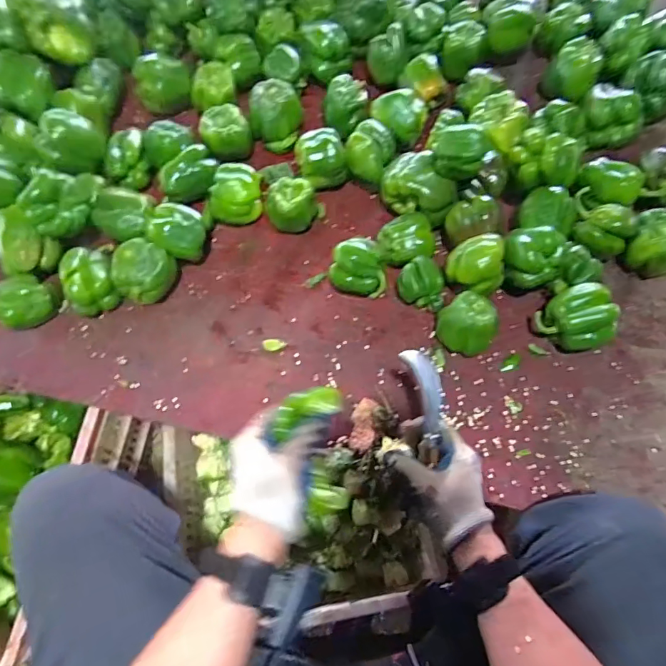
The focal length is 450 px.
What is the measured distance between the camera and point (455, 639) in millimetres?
405

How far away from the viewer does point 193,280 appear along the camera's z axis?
66.4cm

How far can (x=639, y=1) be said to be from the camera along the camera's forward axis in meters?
0.779

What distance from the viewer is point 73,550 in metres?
0.382

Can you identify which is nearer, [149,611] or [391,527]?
[149,611]

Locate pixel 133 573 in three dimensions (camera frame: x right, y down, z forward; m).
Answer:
(-0.178, 0.217, 0.390)

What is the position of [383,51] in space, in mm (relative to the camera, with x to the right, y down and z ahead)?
(81, -441, 766)

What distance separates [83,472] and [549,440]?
1.741 ft

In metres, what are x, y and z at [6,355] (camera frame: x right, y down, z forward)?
(-0.438, 0.034, 0.613)

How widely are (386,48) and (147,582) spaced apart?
805 mm

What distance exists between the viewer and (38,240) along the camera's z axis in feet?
2.057

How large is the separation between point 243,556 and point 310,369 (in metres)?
0.285

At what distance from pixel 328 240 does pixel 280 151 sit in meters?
0.172

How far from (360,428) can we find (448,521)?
180 mm

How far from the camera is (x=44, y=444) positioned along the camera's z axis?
0.756m

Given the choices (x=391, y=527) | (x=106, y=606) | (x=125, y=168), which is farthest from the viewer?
(x=125, y=168)

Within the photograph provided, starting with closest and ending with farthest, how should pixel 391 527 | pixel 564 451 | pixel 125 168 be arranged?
pixel 564 451, pixel 391 527, pixel 125 168

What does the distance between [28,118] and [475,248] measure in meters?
0.654

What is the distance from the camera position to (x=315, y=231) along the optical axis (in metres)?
0.697

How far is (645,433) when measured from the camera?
1.829 feet

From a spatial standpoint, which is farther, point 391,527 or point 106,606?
point 391,527

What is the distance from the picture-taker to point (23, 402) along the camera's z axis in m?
0.828

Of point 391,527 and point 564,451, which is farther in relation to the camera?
point 391,527
